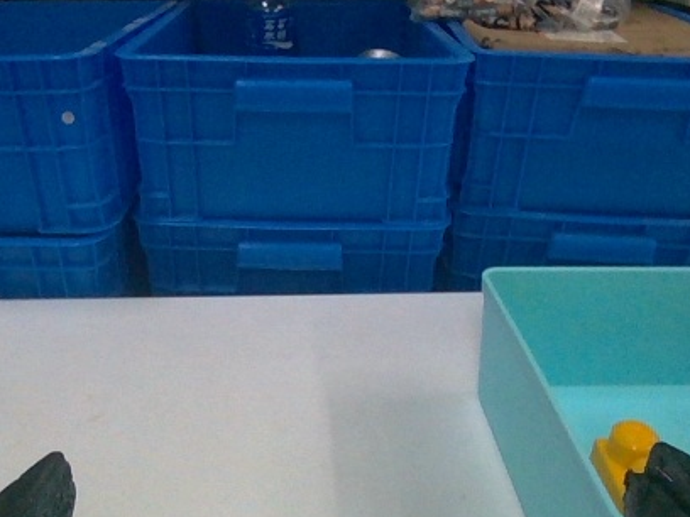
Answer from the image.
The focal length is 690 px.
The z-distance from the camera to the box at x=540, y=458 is 371 mm.
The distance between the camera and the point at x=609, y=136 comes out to 683 mm.
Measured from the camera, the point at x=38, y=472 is 87 mm away.
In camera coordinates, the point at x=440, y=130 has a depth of 643 mm.
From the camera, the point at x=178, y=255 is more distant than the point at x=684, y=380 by 153 mm.
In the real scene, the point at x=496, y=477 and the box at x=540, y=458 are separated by 72 mm, point to point.
